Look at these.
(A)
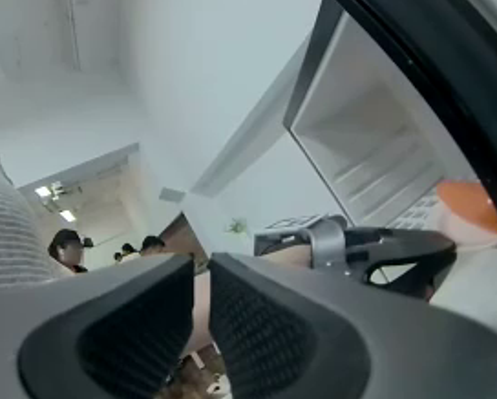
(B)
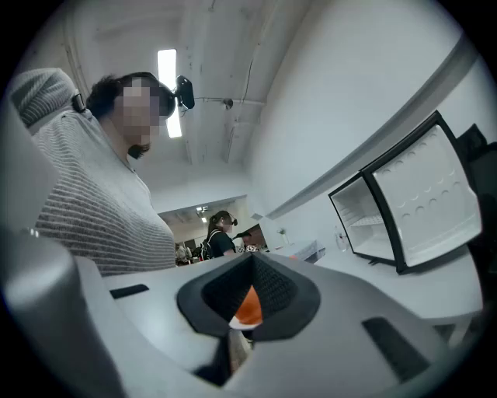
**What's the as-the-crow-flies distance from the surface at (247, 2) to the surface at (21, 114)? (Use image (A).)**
Roughly 7.5 feet.

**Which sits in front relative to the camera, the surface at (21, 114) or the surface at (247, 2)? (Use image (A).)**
The surface at (247, 2).

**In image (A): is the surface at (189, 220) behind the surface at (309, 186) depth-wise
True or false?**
True.

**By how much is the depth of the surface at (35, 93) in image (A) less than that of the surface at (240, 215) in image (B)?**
6.1 feet.

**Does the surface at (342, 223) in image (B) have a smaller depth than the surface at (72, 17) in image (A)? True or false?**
True.

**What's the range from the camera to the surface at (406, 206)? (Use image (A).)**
Roughly 1.6 feet.

